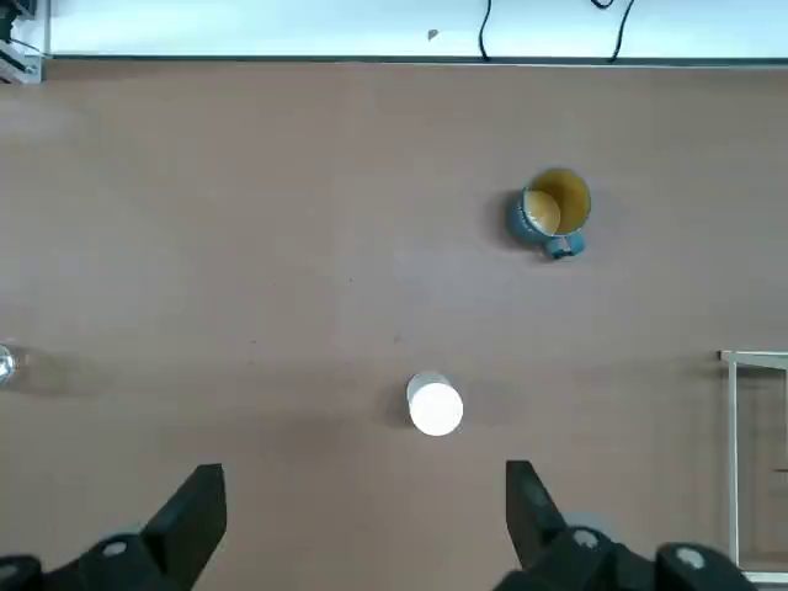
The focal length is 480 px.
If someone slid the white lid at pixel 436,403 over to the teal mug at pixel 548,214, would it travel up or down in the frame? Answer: Up
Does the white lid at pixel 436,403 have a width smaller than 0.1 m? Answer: Yes
